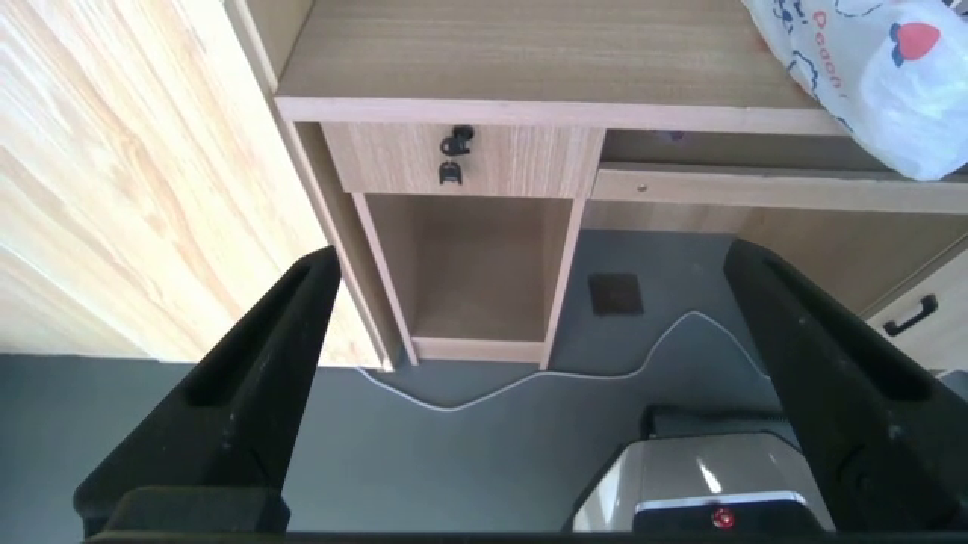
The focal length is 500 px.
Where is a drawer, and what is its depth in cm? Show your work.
Location: (525, 160)
Edges: (332, 157), (597, 163)
Size in the image = √((597 − 332)² + (163 − 157)²) = 265 px
True size ≈ 29.1 cm
Distance from the camera = focal length × true size / size in the image = 500 × 29.1 / 265 = 54.9 cm
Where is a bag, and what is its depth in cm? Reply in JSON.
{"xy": [871, 53], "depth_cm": 38.0}
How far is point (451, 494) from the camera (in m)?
0.955
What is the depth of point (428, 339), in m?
0.990
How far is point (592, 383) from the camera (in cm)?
106.3
